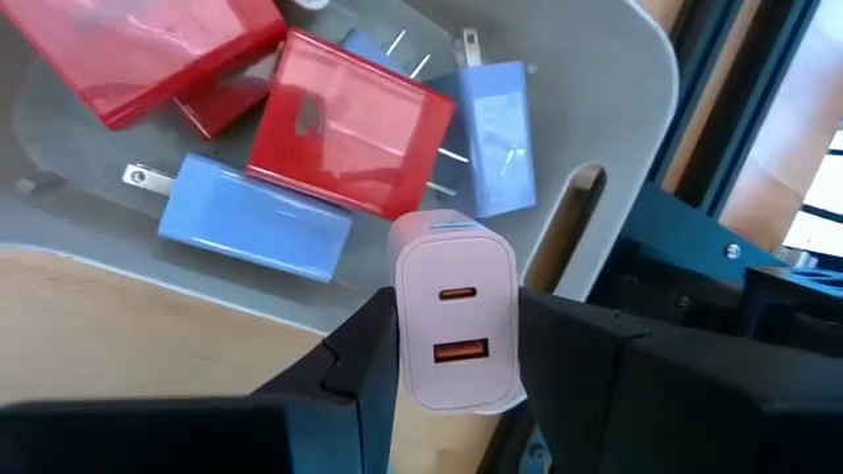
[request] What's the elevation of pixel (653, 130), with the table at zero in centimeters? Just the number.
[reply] 7.0
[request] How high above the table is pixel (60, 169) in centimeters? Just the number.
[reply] 0.0
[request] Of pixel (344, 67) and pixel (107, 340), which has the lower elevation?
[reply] pixel (107, 340)
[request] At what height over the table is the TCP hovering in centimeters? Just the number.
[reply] 9.5
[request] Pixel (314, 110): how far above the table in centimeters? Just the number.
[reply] 4.8
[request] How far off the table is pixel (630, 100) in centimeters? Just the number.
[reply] 6.0
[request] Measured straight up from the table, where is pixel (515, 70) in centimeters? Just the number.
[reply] 4.1
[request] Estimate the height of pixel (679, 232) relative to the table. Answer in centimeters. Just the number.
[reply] 2.0
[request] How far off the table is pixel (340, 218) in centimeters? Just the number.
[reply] 4.3
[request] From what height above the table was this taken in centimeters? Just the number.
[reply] 18.6
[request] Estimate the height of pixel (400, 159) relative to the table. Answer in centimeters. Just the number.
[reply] 4.9
